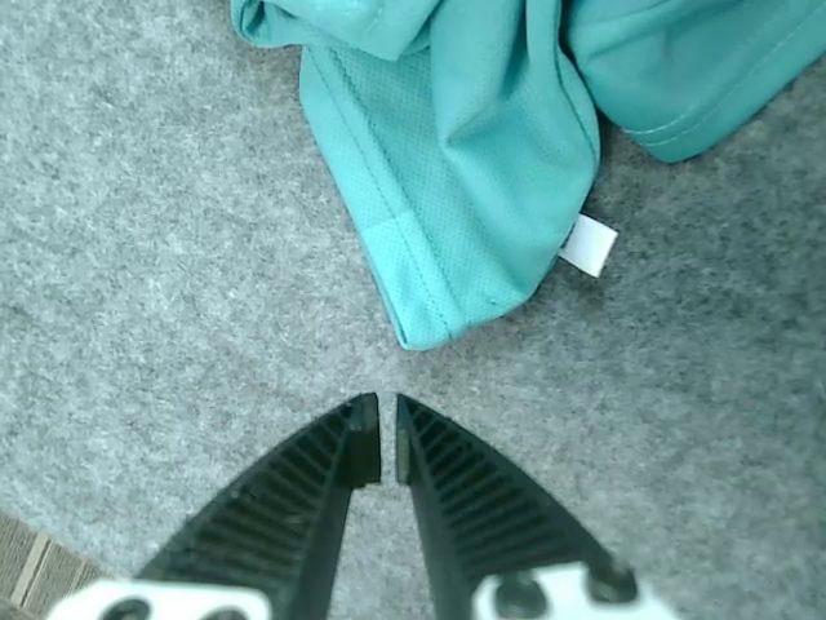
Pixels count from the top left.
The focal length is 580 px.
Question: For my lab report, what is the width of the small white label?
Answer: The real-world width of the small white label is close to 0.5 in.

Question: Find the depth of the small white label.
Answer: The small white label appears at a camera distance of 6.3 in.

